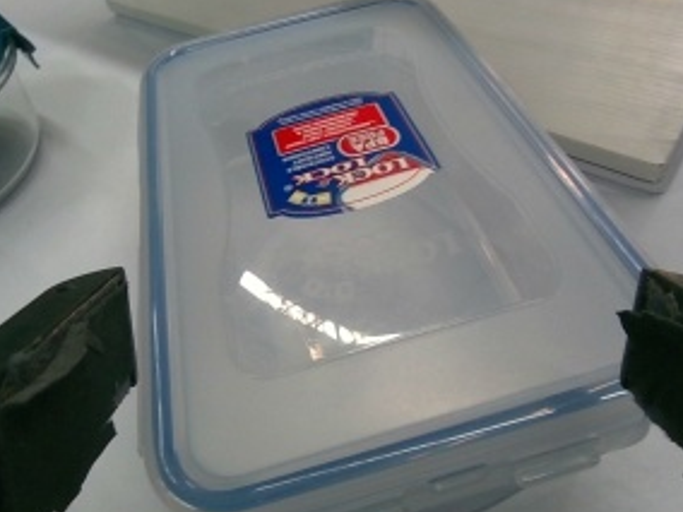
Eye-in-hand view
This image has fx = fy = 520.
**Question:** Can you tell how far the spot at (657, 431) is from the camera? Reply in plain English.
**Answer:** The camera is separated from the spot at (657, 431) by 16.6 cm.

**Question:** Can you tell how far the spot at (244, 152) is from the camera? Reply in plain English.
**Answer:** The camera is separated from the spot at (244, 152) by 16.8 cm.

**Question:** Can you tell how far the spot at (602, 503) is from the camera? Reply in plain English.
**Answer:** The camera is separated from the spot at (602, 503) by 15.5 cm.

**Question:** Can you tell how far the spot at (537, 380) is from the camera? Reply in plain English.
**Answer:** The camera is separated from the spot at (537, 380) by 11.1 cm.

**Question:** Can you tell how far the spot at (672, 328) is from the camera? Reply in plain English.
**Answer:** The camera is separated from the spot at (672, 328) by 7.6 cm.

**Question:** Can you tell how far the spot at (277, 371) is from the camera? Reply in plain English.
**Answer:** The camera is separated from the spot at (277, 371) by 12.0 cm.

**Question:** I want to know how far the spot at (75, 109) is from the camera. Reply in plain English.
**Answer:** Along the camera's viewing axis, the spot at (75, 109) is 32.2 cm out.

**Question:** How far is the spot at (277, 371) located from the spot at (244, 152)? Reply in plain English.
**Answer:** The distance from the spot at (277, 371) to the spot at (244, 152) is 7.8 cm.

